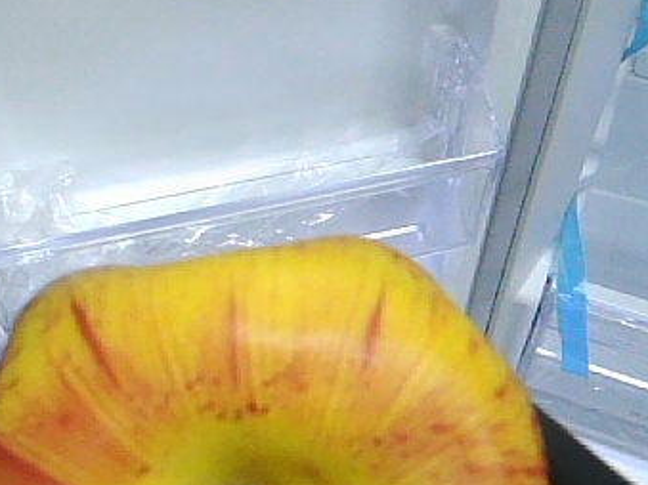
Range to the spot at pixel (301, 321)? The spot at pixel (301, 321) sits about 0.093 metres away.
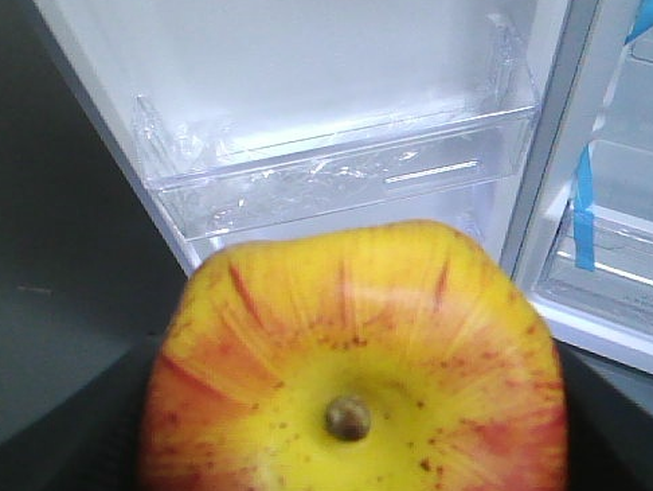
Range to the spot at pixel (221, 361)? The spot at pixel (221, 361) sits about 0.092 metres away.
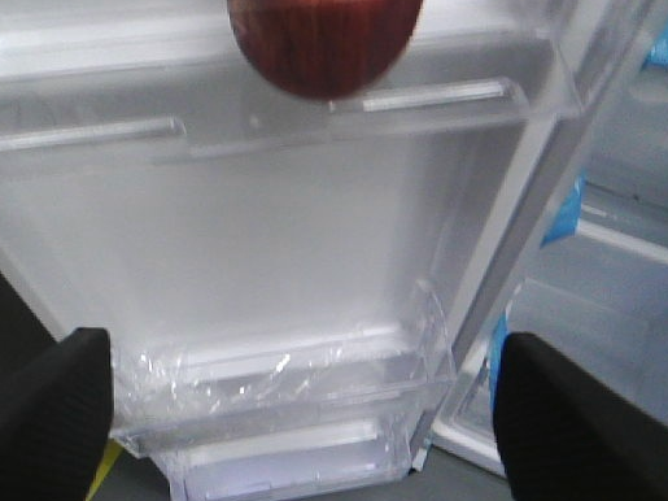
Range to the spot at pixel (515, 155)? The spot at pixel (515, 155) sits about 0.364 metres away.
